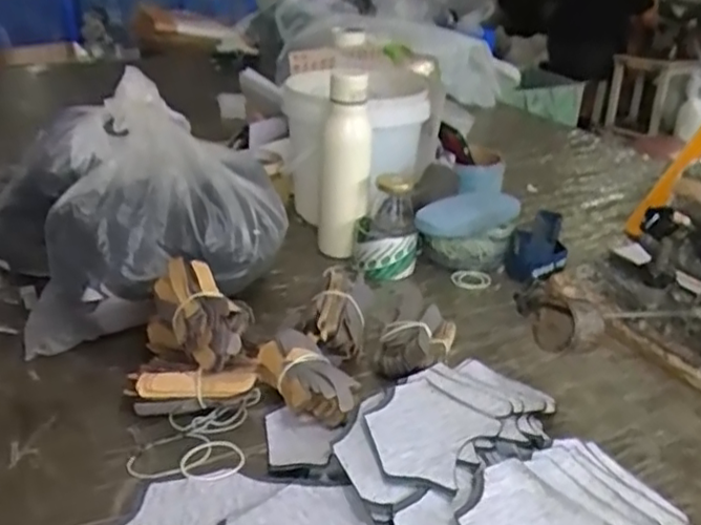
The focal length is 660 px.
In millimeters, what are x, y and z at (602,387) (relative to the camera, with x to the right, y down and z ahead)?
(250, 124, 658)

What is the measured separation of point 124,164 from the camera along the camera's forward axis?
2.288 feet

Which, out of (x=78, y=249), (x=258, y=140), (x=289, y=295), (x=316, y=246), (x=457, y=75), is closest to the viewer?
(x=78, y=249)

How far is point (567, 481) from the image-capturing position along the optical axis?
1.634ft

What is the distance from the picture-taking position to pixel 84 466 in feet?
1.760

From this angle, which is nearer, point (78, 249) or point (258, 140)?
point (78, 249)

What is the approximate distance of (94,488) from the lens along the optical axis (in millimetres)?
515

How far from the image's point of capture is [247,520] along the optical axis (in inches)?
18.94

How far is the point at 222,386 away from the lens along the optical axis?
1.889ft

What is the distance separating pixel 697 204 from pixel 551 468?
0.319 metres

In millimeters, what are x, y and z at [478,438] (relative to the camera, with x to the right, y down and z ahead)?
(100, 138, 522)

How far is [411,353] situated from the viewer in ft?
2.141

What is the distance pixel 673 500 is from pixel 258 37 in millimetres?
2051

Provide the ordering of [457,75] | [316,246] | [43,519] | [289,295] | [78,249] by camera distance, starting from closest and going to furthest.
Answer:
1. [43,519]
2. [78,249]
3. [289,295]
4. [316,246]
5. [457,75]

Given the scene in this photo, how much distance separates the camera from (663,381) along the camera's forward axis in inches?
26.46

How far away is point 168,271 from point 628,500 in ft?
1.445

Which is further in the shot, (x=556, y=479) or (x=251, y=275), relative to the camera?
(x=251, y=275)

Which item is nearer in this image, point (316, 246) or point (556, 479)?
point (556, 479)

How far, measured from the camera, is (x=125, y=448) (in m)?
0.555

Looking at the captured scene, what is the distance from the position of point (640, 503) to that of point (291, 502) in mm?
262

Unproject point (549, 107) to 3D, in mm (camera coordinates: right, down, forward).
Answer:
(630, -490, 2100)

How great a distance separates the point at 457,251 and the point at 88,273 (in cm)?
45.1

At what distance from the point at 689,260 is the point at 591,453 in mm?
269
